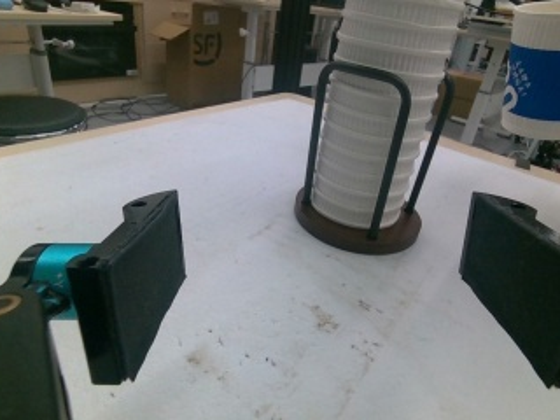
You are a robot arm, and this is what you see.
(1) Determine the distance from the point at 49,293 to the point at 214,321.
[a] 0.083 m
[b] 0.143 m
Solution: b
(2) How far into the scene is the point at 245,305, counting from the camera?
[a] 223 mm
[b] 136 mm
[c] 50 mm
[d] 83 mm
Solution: a
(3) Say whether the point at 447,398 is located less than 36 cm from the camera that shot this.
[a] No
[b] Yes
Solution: b
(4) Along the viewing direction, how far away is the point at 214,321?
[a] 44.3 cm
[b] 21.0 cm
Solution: b
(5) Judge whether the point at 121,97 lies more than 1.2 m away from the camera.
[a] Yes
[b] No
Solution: a
